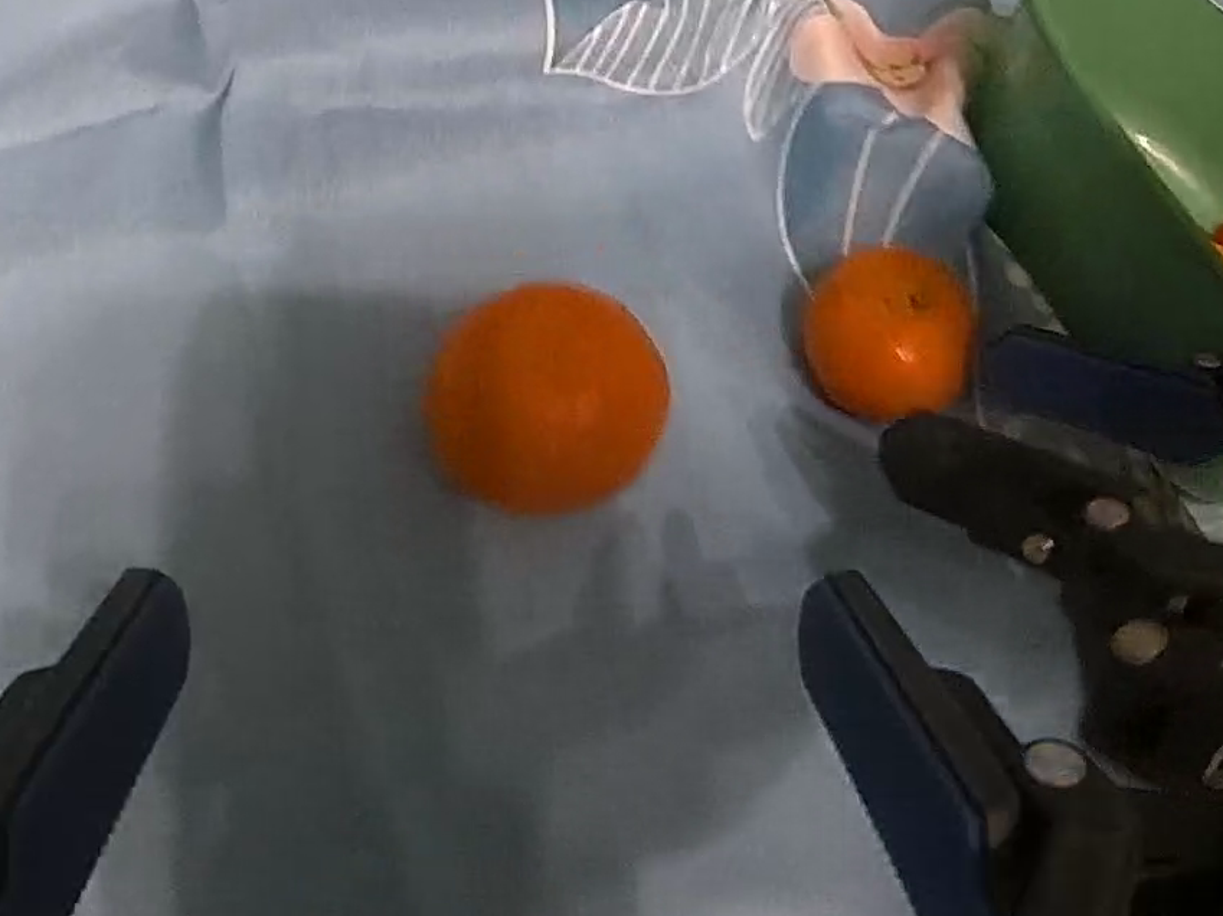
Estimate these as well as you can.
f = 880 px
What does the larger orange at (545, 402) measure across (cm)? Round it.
5 centimeters.

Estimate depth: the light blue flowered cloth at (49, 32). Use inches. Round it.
8 inches.

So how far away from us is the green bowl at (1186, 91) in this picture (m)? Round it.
0.26 meters.

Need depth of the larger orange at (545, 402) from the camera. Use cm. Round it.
15 centimeters.

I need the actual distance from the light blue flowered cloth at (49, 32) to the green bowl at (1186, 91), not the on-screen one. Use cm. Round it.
40 centimeters.

